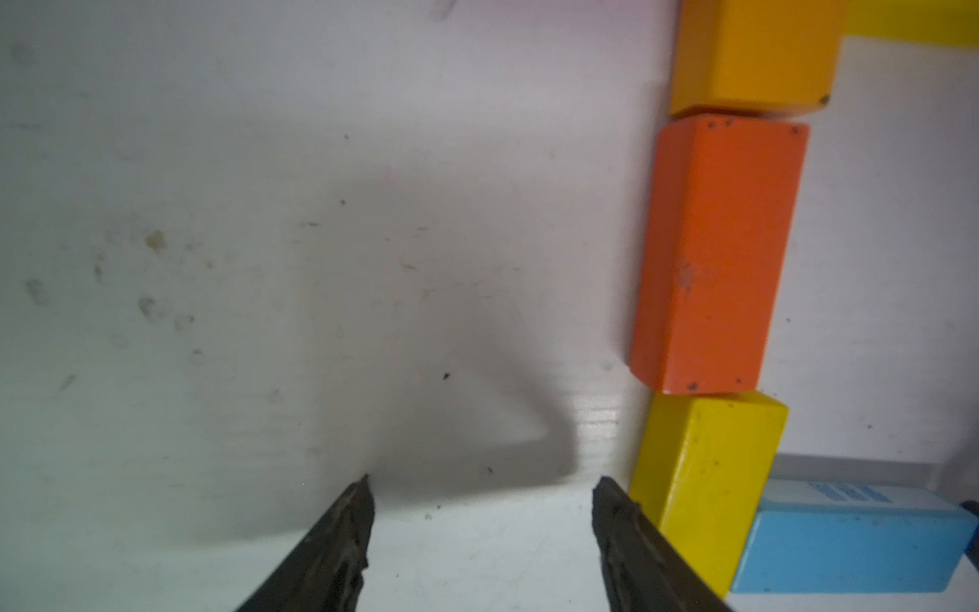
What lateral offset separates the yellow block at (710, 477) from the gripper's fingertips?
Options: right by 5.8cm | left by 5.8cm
right by 5.8cm
